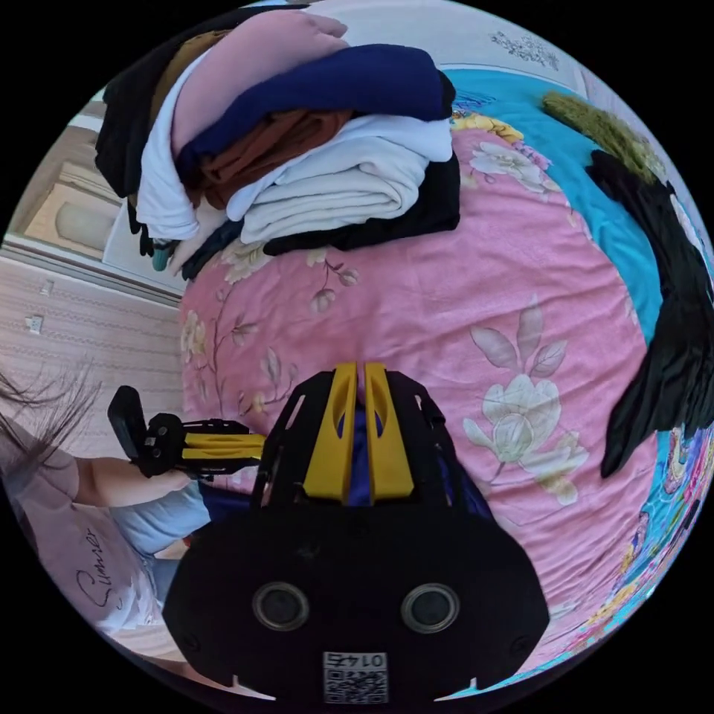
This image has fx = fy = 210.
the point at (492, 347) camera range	18.0 cm
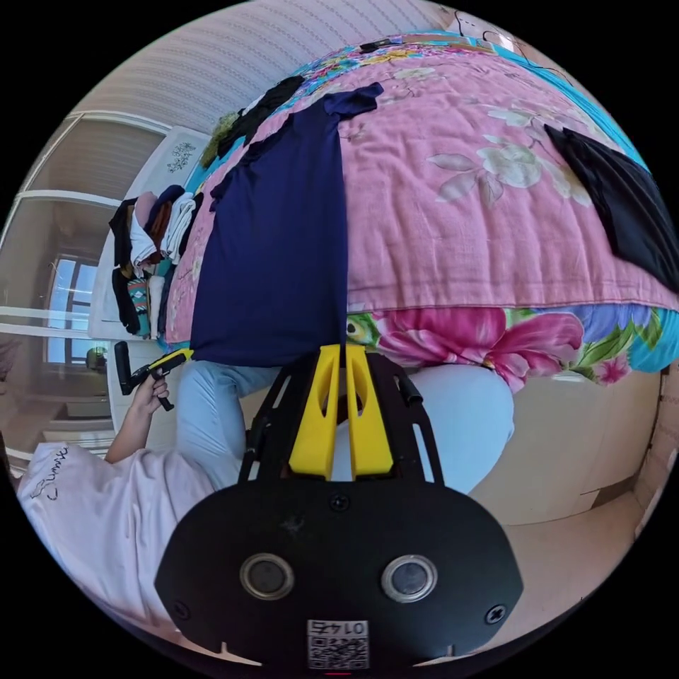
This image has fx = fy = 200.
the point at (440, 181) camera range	15.7 cm
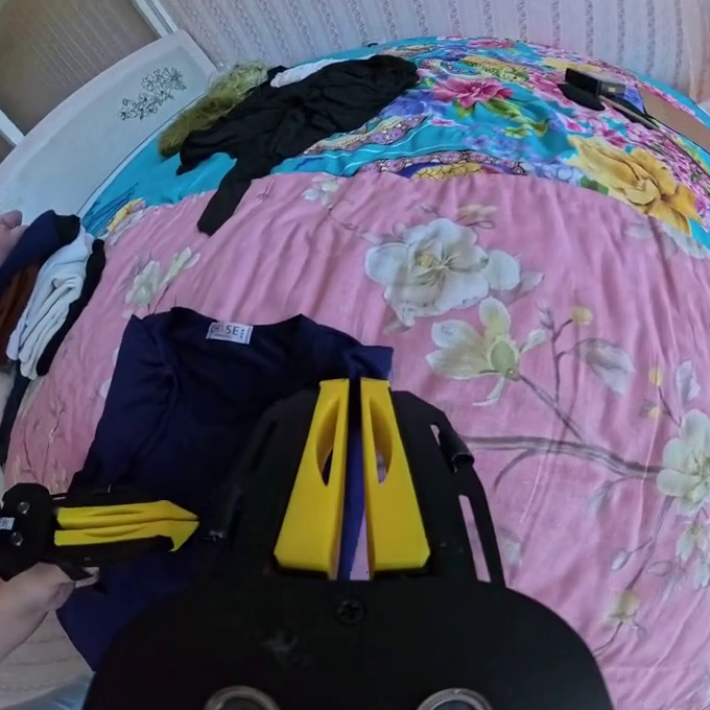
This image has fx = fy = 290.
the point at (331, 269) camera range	27.8 cm
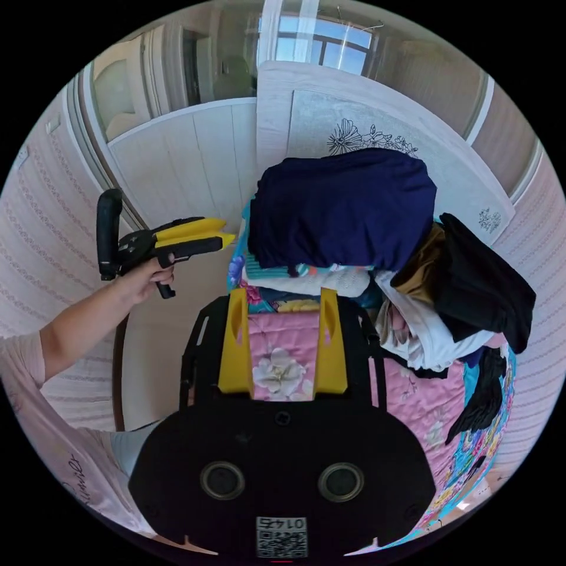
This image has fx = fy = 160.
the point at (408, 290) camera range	28.0 cm
